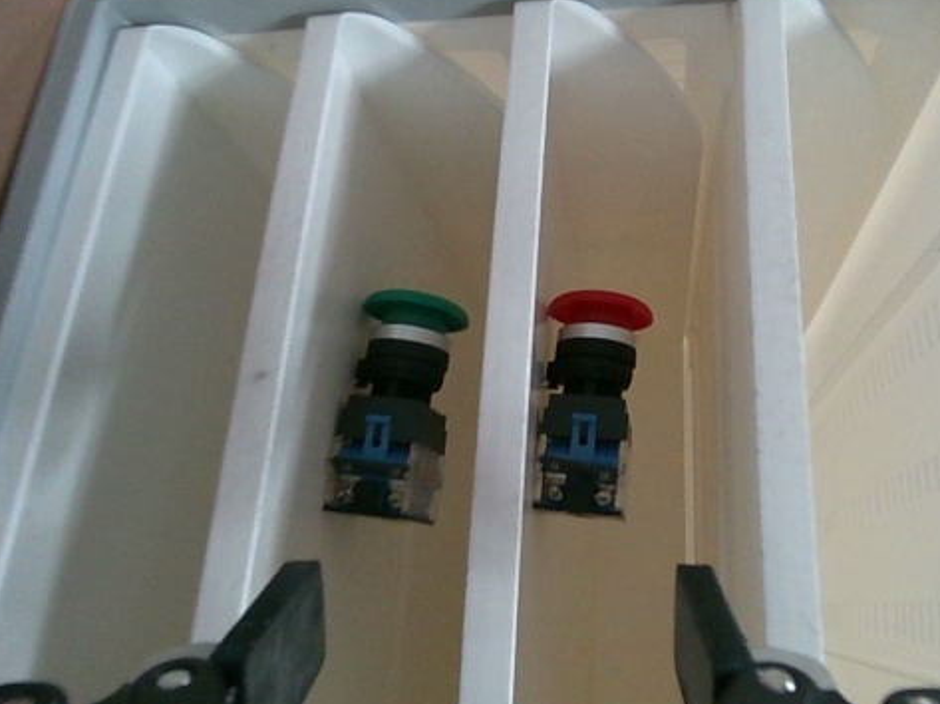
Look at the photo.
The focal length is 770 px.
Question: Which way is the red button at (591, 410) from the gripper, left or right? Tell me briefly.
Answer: From what I can see, right.

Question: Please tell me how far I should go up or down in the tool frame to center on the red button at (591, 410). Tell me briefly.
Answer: Jog 1.0 inches up.

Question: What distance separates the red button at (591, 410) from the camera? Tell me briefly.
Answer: Roughly 10.4 inches from the viewpoint.

